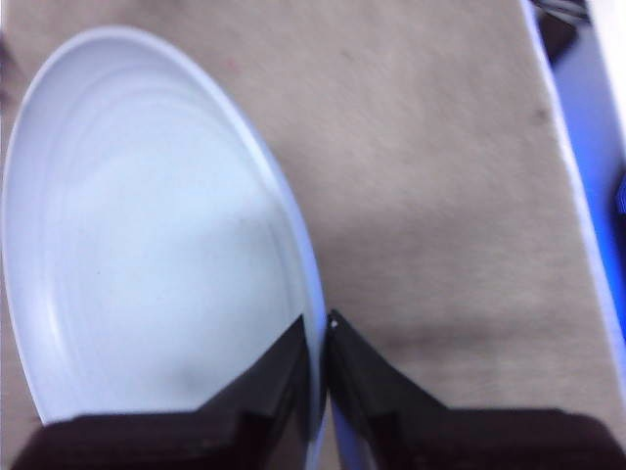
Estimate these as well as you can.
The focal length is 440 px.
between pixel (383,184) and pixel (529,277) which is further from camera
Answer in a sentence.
In terms of distance to the camera, between pixel (383,184) and pixel (529,277) the larger belongs to pixel (383,184).
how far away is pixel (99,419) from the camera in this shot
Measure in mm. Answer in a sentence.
Pixel (99,419) has a depth from the camera of 57 millimeters.
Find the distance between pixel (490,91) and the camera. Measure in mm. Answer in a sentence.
The depth of pixel (490,91) is 293 millimeters.
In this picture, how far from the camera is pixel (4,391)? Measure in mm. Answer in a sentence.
Pixel (4,391) sits 627 millimeters from the camera.
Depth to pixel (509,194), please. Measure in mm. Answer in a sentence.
By my estimate, pixel (509,194) is 280 millimeters from the camera.
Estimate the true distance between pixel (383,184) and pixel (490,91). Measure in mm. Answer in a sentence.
The distance of pixel (383,184) from pixel (490,91) is about 93 millimeters.
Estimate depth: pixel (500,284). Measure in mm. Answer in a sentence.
The image puts pixel (500,284) at a depth of 278 millimeters.
